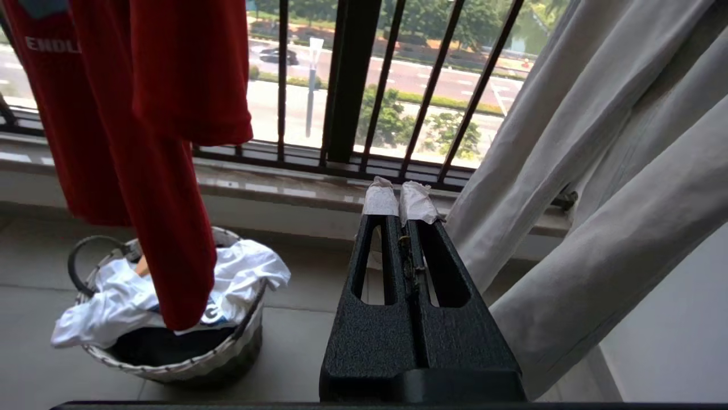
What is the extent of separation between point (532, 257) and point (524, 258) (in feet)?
0.090

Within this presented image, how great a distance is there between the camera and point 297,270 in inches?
48.00

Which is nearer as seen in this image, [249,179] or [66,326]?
[66,326]

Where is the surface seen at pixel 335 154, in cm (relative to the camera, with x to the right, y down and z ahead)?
(-9.5, -15.6, 110.0)

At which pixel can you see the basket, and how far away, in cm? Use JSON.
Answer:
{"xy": [227, 347], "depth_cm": 71.1}

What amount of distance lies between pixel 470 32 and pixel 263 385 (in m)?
1.029

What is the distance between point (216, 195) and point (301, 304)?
0.418 m

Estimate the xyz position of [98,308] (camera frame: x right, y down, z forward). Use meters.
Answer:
(-0.529, 0.201, 0.718)

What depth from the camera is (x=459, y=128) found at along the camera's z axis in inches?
41.48

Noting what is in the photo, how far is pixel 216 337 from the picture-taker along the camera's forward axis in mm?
757

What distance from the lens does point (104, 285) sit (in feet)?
2.478

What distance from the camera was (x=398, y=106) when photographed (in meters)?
1.015

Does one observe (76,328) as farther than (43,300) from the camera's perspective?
No

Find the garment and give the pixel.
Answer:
[143,142]

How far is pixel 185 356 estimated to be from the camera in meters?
0.719

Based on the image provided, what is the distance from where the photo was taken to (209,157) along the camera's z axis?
43.93 inches

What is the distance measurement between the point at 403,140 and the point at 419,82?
18.9 centimetres

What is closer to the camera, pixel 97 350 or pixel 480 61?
pixel 97 350

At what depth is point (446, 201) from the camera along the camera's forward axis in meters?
1.101
